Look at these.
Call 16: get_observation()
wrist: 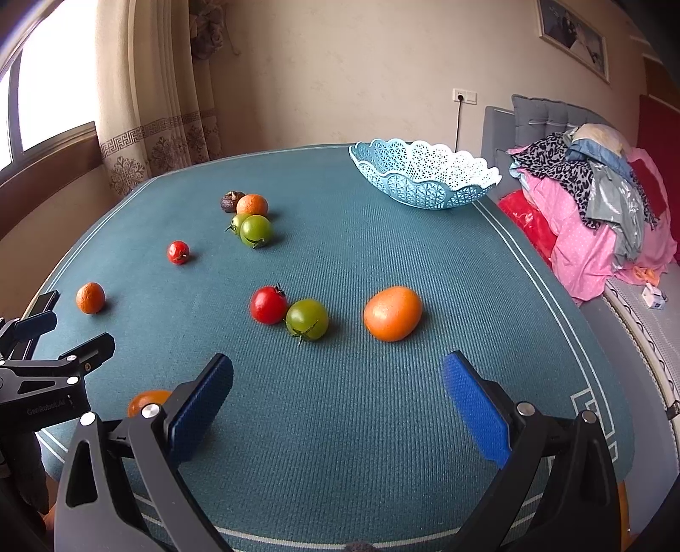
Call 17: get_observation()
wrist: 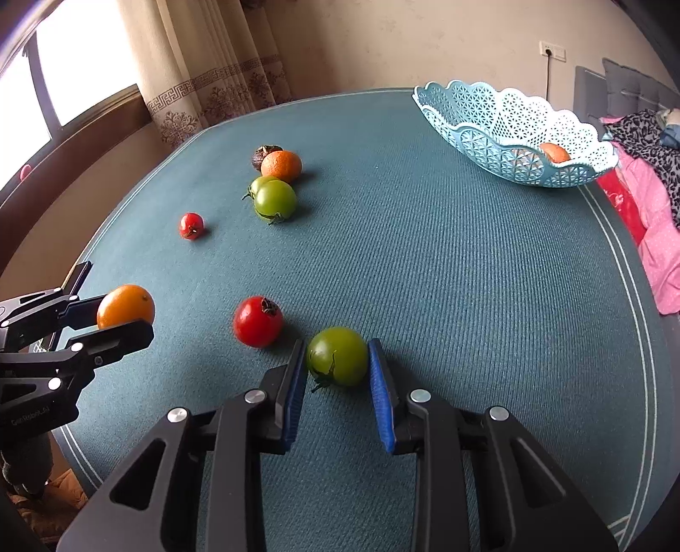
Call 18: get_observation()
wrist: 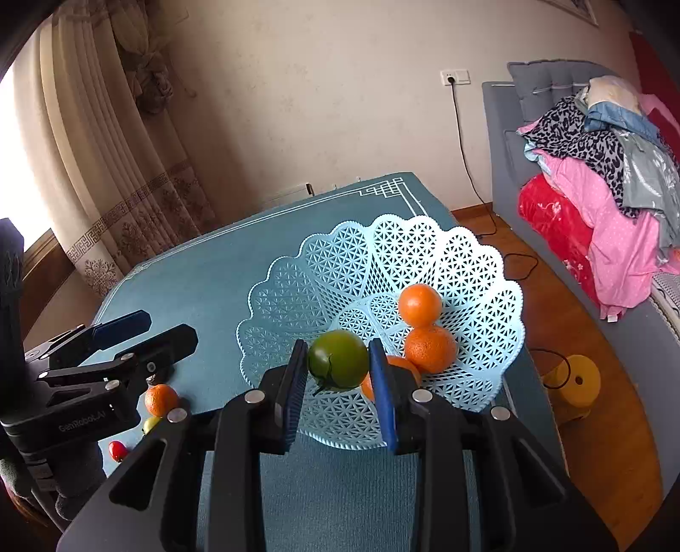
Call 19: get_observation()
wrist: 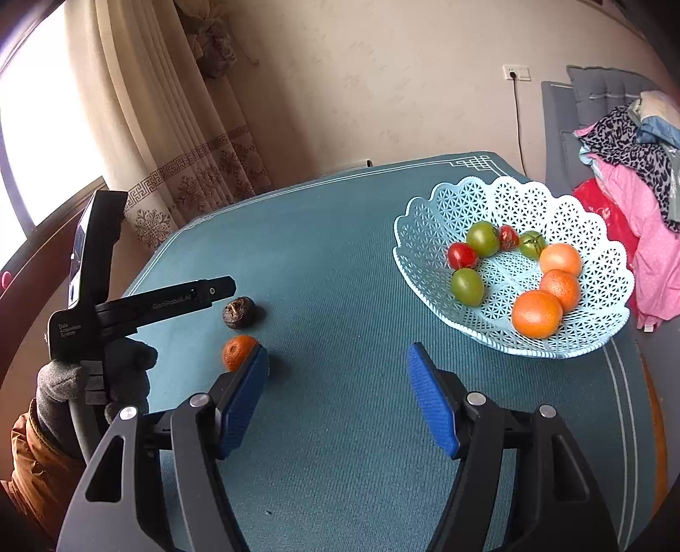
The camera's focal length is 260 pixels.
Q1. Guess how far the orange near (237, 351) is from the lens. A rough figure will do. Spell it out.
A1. twenty centimetres

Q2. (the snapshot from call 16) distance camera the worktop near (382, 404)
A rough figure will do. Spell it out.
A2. fifteen centimetres

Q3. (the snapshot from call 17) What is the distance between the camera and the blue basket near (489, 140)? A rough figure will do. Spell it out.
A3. thirteen centimetres

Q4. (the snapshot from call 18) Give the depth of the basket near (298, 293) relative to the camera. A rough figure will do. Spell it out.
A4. twenty-five centimetres

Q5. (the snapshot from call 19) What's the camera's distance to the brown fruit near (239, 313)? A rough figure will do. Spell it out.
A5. twenty-six centimetres

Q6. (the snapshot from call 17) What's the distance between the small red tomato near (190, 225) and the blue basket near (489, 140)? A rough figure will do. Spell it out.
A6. twenty-six centimetres

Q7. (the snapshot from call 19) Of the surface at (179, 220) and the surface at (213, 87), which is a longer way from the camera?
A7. the surface at (213, 87)

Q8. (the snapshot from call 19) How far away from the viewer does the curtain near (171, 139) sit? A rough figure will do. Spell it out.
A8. sixty-three centimetres

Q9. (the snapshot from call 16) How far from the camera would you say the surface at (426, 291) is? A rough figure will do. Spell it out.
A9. twenty-one centimetres

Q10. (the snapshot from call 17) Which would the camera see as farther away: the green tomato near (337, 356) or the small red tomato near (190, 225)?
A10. the small red tomato

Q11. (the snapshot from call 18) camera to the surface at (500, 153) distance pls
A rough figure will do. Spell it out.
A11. one hundred fourteen centimetres

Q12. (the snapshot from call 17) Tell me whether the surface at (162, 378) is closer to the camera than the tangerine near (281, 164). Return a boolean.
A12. true

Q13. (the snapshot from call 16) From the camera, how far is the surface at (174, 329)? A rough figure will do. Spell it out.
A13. nineteen centimetres

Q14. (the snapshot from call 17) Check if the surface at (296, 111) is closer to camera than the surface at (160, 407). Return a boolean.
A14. false

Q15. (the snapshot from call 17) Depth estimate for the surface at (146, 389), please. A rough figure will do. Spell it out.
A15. fourteen centimetres

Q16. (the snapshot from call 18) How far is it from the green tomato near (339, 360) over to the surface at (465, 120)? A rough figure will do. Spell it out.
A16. one hundred fifty-seven centimetres

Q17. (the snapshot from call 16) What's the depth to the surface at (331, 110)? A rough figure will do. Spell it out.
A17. one hundred twenty-nine centimetres

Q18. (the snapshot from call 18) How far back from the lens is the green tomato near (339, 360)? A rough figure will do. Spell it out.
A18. eleven centimetres

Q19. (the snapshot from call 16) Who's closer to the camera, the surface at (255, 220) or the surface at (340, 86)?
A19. the surface at (255, 220)

